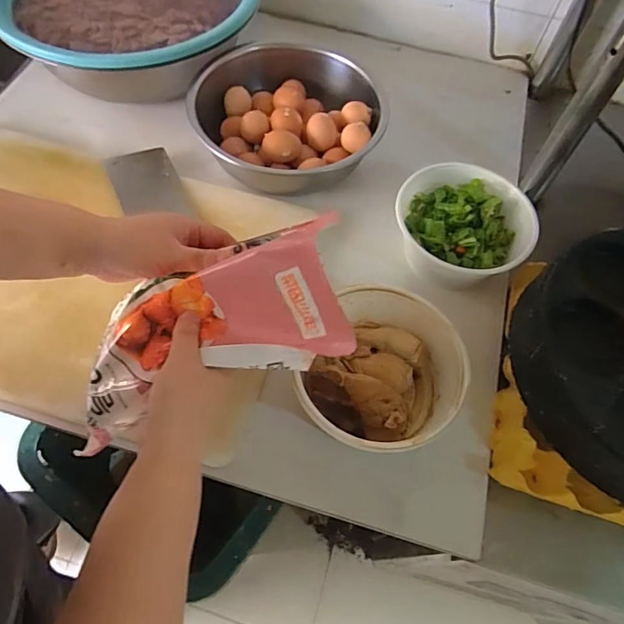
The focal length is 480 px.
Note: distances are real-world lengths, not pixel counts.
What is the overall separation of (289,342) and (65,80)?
1.895 feet

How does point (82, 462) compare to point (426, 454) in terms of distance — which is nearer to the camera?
point (426, 454)

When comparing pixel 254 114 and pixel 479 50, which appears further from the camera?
pixel 479 50

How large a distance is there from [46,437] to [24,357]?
11.79 inches

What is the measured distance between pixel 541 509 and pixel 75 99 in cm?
79.4

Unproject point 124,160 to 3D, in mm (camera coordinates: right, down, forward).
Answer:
(-249, -202, 634)

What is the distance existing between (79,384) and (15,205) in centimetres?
19.7

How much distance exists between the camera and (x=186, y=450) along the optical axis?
1.072ft

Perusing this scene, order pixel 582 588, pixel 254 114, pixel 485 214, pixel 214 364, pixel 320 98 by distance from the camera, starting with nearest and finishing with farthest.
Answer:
1. pixel 214 364
2. pixel 582 588
3. pixel 485 214
4. pixel 254 114
5. pixel 320 98

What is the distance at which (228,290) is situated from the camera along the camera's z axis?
0.371 meters

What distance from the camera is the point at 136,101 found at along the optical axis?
69.4 cm

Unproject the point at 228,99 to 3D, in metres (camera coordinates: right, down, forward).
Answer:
(-0.115, -0.291, 0.652)

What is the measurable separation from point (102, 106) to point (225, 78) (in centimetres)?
18.8

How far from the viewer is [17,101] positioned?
0.681 m

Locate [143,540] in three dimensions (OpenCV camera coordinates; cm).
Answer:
(-10.8, 14.6, 30.5)

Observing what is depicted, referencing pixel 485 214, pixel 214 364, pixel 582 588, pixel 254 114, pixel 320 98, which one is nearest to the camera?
pixel 214 364

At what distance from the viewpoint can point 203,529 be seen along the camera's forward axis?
68.4 centimetres

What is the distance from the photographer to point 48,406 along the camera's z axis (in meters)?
0.475

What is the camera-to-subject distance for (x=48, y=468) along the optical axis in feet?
2.355

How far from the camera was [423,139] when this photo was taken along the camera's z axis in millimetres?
690

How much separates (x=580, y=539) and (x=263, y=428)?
0.340 metres

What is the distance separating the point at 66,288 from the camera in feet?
1.759

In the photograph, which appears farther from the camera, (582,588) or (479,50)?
(479,50)
